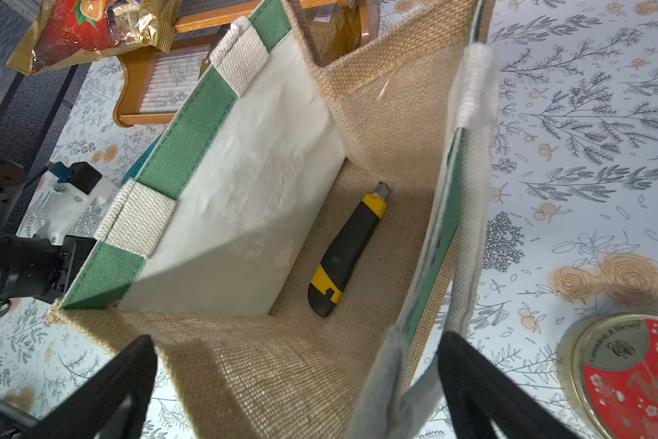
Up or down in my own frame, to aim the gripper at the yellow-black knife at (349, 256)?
down

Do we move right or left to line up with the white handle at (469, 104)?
right

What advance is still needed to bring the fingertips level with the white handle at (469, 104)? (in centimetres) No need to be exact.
about 6 centimetres

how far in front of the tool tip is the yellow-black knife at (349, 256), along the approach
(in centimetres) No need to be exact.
about 21 centimetres

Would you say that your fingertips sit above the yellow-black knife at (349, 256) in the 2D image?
nope

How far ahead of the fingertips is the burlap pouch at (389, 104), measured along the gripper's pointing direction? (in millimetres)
about 142 millimetres

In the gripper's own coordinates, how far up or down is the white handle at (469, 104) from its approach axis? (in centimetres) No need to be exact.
6 centimetres up

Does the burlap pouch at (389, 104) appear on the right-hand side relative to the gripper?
yep

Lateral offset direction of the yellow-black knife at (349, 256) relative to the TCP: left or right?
right

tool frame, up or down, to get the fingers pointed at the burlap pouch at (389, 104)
up

